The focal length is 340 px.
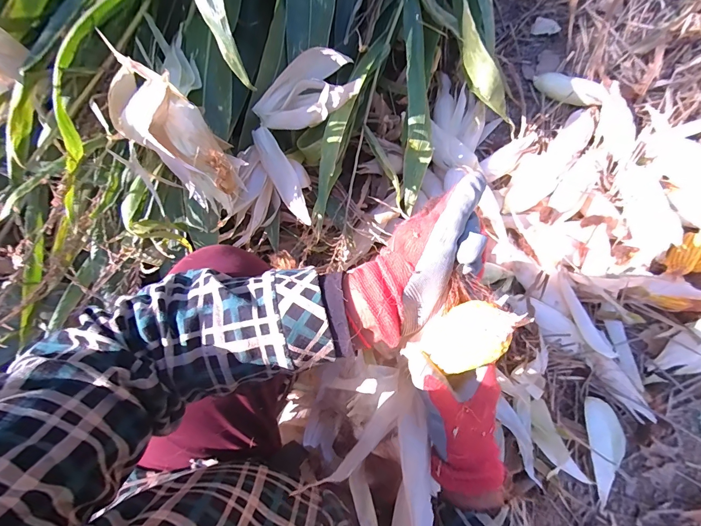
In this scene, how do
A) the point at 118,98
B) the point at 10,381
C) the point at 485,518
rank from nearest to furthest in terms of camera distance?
the point at 10,381
the point at 485,518
the point at 118,98

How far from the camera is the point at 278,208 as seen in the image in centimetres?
62.4

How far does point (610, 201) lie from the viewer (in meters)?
0.76

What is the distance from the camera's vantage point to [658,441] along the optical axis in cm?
66.4

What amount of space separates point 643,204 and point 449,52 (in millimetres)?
561

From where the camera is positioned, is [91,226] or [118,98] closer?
[118,98]

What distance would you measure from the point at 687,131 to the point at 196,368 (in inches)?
43.89

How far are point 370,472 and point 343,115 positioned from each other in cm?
59.0

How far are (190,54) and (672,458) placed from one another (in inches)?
44.06

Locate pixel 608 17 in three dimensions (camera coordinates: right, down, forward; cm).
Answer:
(68.6, -65.3, 91.4)

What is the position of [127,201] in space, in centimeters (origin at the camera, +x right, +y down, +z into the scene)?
(-30.9, -8.6, 47.7)

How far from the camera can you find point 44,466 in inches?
6.56

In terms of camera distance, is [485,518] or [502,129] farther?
[502,129]

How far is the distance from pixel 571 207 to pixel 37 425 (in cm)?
89.8

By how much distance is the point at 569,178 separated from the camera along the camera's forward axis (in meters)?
0.76

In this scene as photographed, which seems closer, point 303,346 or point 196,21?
point 303,346

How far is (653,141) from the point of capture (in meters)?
0.80

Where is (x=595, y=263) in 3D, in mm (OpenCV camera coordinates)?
(517, 1, 727)

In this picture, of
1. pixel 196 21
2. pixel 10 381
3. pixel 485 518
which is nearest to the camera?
pixel 10 381

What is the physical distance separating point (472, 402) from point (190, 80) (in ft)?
1.79

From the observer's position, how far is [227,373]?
25.4 centimetres

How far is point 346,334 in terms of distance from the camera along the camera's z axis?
25.1 cm

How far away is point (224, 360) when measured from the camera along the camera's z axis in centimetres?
25.1
